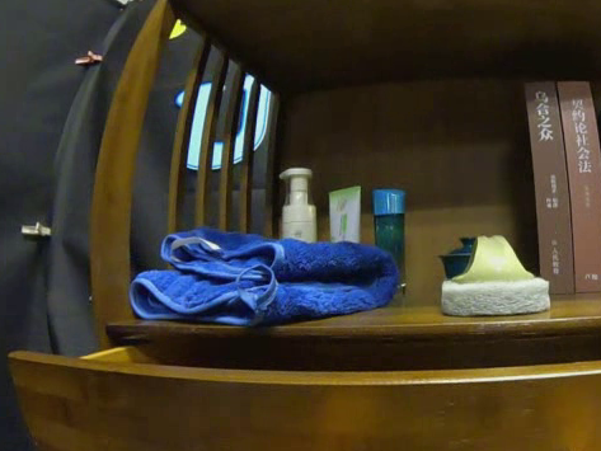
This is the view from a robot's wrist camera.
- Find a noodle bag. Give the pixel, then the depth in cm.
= Noodle bag not visible
- Can the camera see the drawer right now? Reply YES or NO.
= YES
- How far is pixel column 402, row 174 to pixel column 151, row 149? Answer in cm. No need to be exact. Digits only.
= 87
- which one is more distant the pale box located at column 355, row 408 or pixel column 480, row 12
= Can't see any pale box
